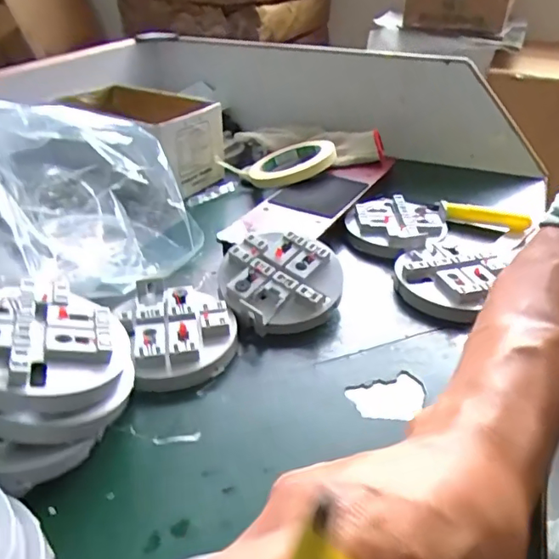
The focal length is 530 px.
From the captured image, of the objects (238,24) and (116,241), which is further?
(238,24)

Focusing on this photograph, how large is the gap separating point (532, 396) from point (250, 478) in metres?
0.165

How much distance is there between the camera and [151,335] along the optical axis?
1.268 ft

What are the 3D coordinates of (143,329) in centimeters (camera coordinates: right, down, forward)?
(-10.0, 3.7, 39.1)

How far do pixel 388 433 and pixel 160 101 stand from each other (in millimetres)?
546

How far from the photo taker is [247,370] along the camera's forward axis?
390 millimetres

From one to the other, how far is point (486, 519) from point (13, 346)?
0.804ft

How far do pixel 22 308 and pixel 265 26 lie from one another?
4.754ft

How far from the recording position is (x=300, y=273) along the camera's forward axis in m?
0.437

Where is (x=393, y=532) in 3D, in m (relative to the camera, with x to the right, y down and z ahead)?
(0.034, 0.075, 0.157)

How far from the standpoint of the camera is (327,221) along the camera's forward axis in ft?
1.745

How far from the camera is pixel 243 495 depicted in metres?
0.301

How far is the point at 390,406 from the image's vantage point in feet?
1.185

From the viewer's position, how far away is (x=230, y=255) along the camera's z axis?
1.495 feet

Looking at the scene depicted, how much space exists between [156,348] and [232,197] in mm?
313

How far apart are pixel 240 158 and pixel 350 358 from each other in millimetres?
407

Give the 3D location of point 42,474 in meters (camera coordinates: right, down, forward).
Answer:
(-0.130, 0.107, 0.292)

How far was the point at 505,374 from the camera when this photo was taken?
0.774 feet

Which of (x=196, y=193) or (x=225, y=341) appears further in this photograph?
(x=196, y=193)

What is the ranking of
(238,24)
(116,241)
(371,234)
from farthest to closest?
(238,24) → (371,234) → (116,241)

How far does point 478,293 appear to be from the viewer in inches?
17.15

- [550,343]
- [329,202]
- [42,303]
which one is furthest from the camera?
[329,202]
